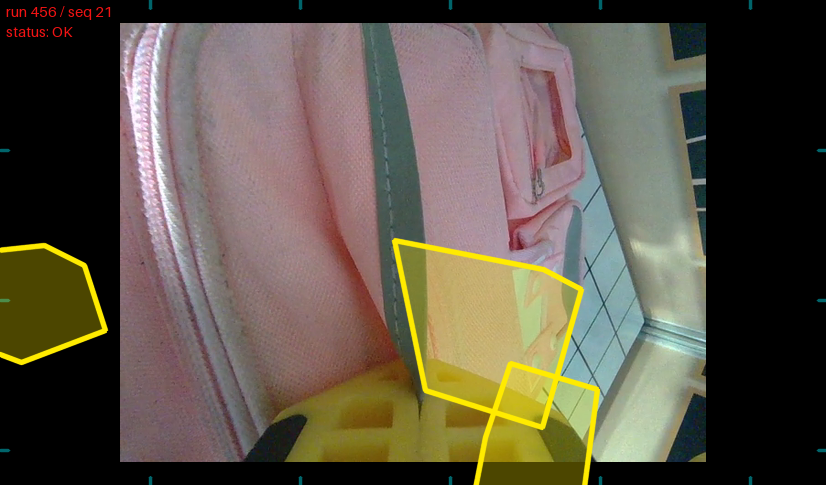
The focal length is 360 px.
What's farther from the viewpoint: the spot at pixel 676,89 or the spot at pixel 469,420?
The spot at pixel 676,89
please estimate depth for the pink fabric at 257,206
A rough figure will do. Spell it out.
Eight centimetres
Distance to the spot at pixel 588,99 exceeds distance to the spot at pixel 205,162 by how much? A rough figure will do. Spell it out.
Forty-four centimetres
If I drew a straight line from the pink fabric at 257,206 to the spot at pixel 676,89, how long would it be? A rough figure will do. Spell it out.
Fifty-four centimetres
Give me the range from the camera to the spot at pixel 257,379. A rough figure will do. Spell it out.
Eight centimetres
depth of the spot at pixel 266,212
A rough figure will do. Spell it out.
Eight centimetres
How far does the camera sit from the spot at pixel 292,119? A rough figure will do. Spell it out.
Nine centimetres
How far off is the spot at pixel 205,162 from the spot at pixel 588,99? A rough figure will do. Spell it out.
Fifty-six centimetres
